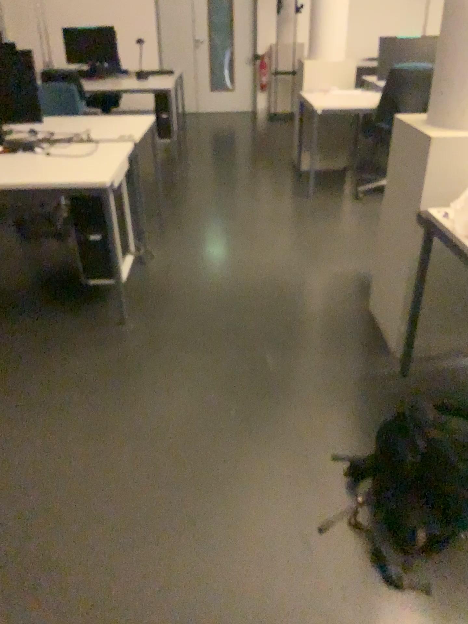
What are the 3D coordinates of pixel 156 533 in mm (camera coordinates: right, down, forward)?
(-231, 687, 1586)

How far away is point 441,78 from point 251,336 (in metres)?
1.36

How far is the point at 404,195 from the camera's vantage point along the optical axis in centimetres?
223

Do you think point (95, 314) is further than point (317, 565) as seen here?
Yes

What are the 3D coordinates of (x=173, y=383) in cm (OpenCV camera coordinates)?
(-26, 33, 225)

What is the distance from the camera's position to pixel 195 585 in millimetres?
1438

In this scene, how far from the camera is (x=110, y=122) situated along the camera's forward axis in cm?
372

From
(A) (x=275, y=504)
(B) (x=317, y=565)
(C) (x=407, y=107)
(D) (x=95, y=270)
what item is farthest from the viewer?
(C) (x=407, y=107)

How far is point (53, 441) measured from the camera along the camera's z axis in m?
1.93

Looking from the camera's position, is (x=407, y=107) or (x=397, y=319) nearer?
(x=397, y=319)

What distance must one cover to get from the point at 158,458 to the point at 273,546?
1.69 ft

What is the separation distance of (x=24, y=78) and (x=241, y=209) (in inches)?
75.6

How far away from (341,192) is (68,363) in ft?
10.0

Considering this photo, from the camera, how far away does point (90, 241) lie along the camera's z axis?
8.68 feet

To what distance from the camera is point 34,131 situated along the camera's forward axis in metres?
3.15

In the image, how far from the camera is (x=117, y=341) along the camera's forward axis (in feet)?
8.36

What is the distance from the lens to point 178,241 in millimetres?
3650

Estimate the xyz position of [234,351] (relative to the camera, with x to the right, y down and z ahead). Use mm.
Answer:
(5, 214, 2461)

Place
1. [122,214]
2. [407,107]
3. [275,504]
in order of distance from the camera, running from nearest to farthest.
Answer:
[275,504]
[122,214]
[407,107]

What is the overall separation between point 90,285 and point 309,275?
1.27m

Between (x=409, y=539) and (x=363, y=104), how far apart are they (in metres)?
3.98

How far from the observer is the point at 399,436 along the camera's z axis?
1593mm

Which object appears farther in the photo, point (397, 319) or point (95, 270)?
point (95, 270)
